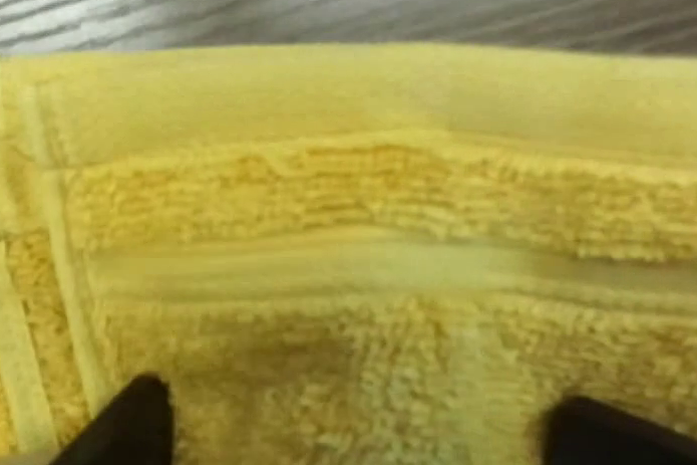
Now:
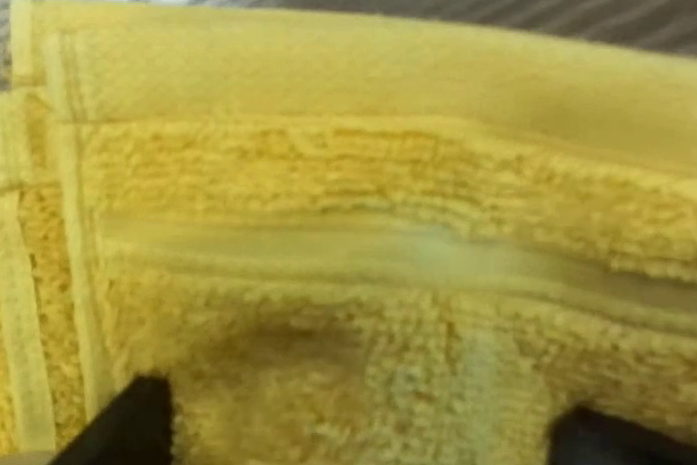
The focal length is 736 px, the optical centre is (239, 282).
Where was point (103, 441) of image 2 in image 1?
on the gripper
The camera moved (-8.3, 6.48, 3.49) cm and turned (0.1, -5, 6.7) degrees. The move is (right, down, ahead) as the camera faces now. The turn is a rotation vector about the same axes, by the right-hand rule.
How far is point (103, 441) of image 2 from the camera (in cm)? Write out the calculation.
Same point in image 1: it moves with the camera, so can't triangulate
Depth ≈ 12.0 cm
